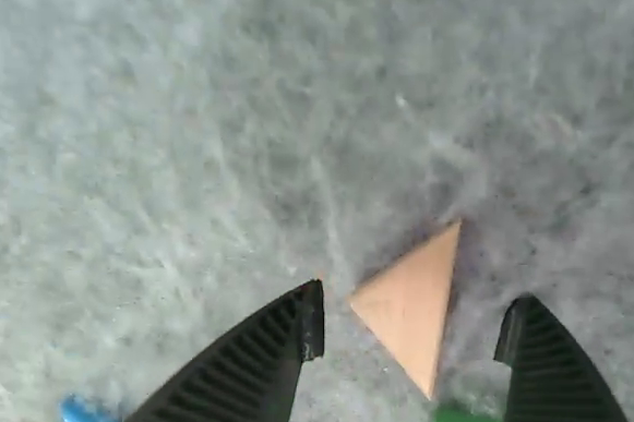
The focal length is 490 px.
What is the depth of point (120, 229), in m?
0.15
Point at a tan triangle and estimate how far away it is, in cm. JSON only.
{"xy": [413, 300], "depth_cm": 12.6}
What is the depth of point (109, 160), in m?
0.14
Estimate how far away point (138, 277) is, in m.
0.15
